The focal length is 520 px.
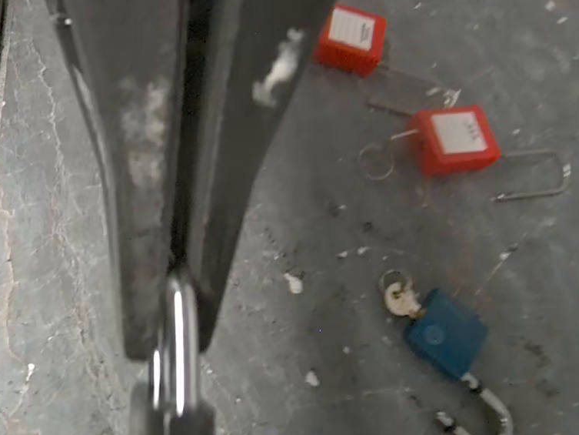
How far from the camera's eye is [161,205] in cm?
7.9

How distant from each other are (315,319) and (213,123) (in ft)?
0.865

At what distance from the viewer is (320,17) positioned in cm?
7.9

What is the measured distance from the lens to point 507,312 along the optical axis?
14.74 inches

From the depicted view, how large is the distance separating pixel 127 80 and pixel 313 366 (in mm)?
273

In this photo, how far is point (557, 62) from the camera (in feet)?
1.529

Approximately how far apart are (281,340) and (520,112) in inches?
9.78

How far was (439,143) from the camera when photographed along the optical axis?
0.379 meters

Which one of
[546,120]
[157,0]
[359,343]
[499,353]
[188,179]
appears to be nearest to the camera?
[157,0]

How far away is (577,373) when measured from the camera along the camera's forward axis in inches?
14.77

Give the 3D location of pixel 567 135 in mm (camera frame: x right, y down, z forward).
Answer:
(188, -57, 441)

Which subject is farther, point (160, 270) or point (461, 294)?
point (461, 294)

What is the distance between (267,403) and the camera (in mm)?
306

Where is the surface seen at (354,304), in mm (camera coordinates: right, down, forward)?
(34, 49, 344)

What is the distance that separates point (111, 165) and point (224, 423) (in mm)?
247

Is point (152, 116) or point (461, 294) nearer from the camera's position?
point (152, 116)

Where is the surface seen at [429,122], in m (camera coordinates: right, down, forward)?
(0.086, -0.061, 0.384)

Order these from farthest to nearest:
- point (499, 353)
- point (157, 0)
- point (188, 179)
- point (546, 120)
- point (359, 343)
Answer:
point (546, 120)
point (499, 353)
point (359, 343)
point (188, 179)
point (157, 0)

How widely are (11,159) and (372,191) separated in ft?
0.791

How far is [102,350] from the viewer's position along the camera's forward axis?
285mm

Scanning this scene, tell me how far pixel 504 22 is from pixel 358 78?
140 millimetres

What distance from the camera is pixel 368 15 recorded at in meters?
0.404
